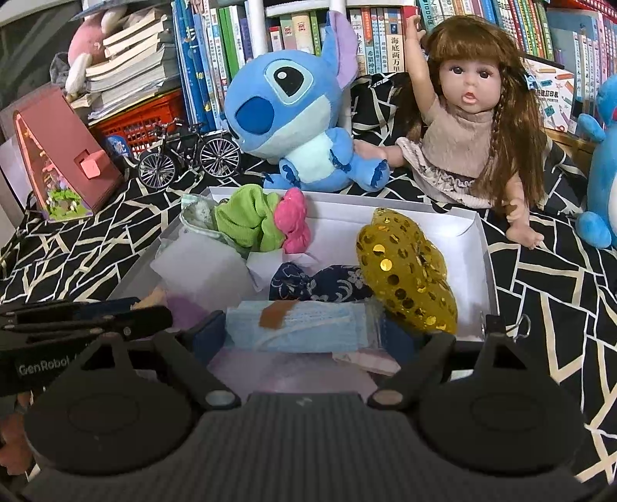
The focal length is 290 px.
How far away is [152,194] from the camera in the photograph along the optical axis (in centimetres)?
42.1

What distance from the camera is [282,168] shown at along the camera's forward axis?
333 millimetres

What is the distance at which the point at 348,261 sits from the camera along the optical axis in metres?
0.254

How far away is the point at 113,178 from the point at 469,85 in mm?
566

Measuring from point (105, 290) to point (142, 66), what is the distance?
0.336m

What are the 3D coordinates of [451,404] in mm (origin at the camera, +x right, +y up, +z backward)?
(34, -37, -53)

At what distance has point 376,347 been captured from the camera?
5.53 inches

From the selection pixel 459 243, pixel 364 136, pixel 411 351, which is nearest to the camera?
pixel 411 351

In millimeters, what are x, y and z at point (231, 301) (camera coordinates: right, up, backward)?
(-53, -39, -199)

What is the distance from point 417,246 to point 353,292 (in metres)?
0.053

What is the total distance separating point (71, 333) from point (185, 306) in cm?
9.0

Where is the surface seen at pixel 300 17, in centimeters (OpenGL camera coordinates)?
(-0.6, 32.0, -30.7)

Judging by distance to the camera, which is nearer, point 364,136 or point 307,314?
point 307,314

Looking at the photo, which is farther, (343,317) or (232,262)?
(232,262)

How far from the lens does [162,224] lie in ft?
1.132

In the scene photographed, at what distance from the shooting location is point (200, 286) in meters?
0.189

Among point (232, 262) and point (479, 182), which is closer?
point (232, 262)

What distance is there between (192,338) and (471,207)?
0.312 m

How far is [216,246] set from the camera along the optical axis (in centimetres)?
20.9

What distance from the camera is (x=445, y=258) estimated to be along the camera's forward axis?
243mm

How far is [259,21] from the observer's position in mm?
296

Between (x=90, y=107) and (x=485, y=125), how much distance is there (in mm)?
627

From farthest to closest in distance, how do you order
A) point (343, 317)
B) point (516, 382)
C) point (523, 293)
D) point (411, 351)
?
1. point (523, 293)
2. point (343, 317)
3. point (411, 351)
4. point (516, 382)
